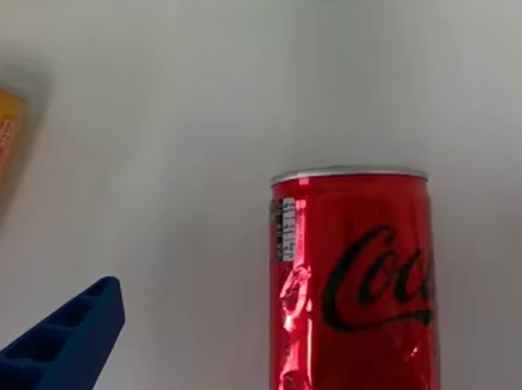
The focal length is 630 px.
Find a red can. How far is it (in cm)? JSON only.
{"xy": [357, 370], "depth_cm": 16.9}
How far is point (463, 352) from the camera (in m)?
0.220
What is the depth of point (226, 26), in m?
0.250
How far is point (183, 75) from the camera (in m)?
0.245
